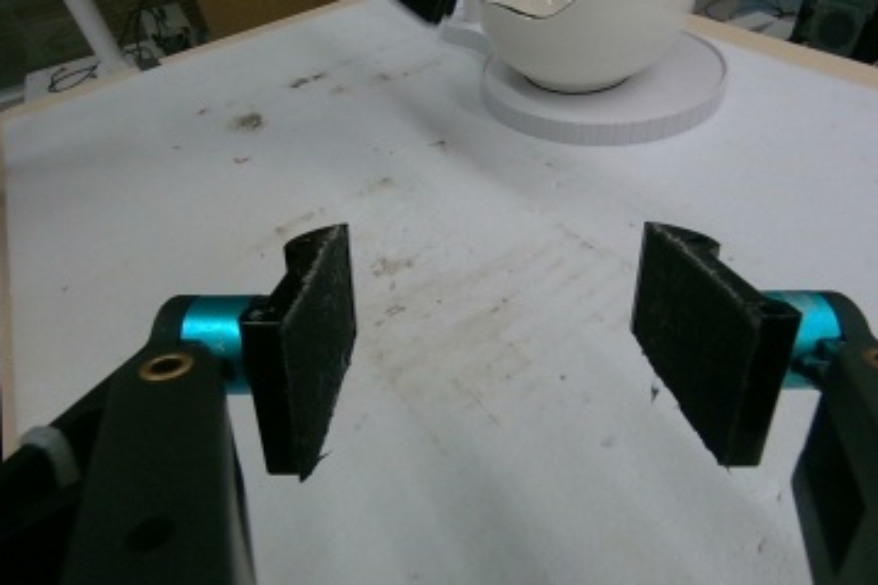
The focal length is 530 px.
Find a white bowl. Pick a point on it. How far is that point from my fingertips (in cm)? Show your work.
Where the fingertips would meet: pixel (494, 332), depth ≈ 11.2 cm
White bowl: pixel (576, 49), depth ≈ 30.2 cm
Forward = object depth - fingertip depth = 30.2 - 11.2 = 19.0 cm
Right of the fingertips ≈ 6.3 cm
Down from the fingertips ≈ -14.8 cm
Straight-line distance = √(forward² + right² + down²) = √(19.0² + 6.3² + (-14.8)²) = 24.9 cm
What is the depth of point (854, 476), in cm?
6.6
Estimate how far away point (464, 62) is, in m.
0.430
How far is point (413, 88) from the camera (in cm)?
40.7
